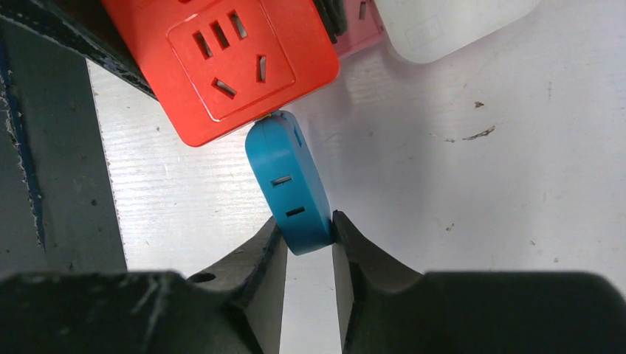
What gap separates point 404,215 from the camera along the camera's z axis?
18.8 cm

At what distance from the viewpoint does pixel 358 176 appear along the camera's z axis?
0.188 m

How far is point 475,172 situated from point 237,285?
15.8 centimetres

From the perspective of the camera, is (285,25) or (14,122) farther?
(14,122)

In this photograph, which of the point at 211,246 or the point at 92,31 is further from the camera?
the point at 211,246

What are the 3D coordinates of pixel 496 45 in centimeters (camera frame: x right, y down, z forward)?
(9.7, -7.1, 16.7)

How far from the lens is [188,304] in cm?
4.1

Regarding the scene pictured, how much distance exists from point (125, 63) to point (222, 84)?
30 mm

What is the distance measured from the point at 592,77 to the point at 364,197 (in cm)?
13.4

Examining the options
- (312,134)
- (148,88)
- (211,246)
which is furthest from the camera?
(211,246)

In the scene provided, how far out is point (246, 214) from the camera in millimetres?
200

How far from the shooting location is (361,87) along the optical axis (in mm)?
179

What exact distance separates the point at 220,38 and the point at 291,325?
17.9cm

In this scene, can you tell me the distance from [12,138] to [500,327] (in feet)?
0.946

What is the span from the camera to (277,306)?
0.346 feet

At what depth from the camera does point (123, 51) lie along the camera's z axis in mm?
99

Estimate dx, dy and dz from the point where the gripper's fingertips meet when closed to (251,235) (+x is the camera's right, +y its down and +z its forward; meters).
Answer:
(-0.038, 0.018, 0.053)

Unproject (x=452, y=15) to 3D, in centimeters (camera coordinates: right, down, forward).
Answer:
(5.8, -6.9, 13.1)

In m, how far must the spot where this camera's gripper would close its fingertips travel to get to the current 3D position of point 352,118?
0.067

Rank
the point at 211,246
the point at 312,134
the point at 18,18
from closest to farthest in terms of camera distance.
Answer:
the point at 18,18
the point at 312,134
the point at 211,246

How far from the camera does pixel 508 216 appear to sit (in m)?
0.181

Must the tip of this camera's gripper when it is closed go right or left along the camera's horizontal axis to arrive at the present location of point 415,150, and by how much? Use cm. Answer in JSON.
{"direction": "right", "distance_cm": 6.0}

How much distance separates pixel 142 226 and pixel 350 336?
7.07 inches

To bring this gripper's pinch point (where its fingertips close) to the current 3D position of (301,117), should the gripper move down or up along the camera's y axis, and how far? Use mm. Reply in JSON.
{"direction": "up", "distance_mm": 54}

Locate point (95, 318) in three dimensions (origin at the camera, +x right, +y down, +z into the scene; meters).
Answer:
(-0.022, 0.014, 0.031)

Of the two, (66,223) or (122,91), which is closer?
(122,91)

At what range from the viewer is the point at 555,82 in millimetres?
167
